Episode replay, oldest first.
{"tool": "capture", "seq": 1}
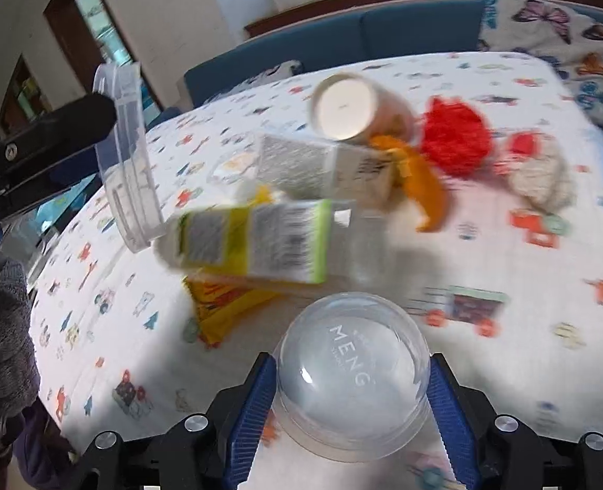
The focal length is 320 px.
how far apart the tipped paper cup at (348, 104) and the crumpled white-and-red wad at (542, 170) Best guess: 13.9 cm.
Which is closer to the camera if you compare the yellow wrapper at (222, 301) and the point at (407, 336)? It's the point at (407, 336).
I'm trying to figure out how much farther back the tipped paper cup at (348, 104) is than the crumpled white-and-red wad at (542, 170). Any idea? Roughly 5.6 cm.
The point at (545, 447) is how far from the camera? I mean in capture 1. Looks like 5.2 cm.
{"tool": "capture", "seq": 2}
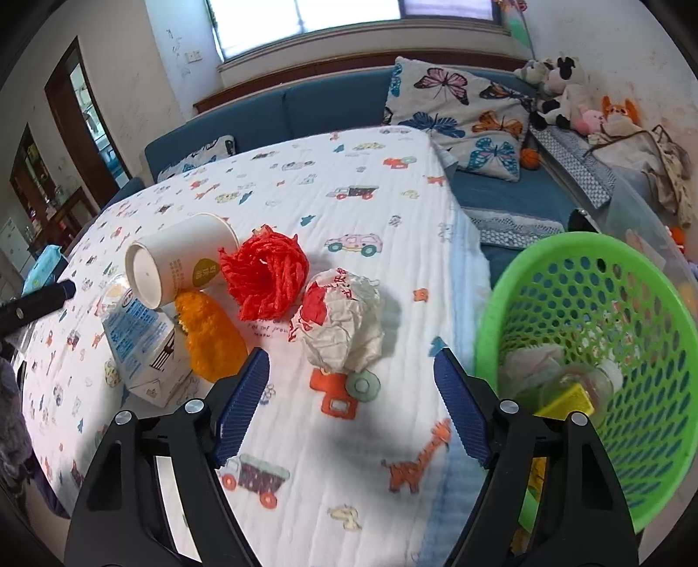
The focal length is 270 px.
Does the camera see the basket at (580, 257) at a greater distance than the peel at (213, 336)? Yes.
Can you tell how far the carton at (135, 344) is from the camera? It's roughly 15.0 cm from the lens.
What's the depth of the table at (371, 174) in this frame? About 31.4 cm from the camera.
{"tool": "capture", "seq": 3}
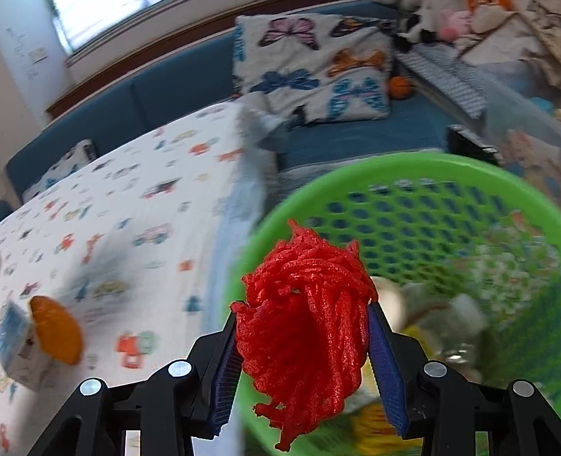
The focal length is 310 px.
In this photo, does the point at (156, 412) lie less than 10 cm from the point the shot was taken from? Yes.
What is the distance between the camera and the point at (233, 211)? Depth: 29.3 cm.
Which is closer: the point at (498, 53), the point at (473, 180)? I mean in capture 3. The point at (473, 180) is closer to the camera.
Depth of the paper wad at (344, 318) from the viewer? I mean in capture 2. It's about 13.7 cm away.
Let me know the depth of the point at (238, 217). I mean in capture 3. 28.8 cm.
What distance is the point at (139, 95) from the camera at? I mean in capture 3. Its depth is about 115.5 cm.
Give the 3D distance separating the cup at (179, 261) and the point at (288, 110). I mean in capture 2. Around 117.9 cm.
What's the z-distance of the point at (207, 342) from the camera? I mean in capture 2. Around 14.6 cm.
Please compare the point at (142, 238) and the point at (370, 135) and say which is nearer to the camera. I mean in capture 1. The point at (142, 238) sits closer.
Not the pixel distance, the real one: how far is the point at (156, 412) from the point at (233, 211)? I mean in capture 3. That's roughly 24.3 cm.
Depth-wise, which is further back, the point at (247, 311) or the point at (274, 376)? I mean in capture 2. The point at (274, 376) is further.
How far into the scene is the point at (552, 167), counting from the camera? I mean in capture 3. 37.4 cm.
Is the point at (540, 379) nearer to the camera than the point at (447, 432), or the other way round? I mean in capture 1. Should be the point at (447, 432).
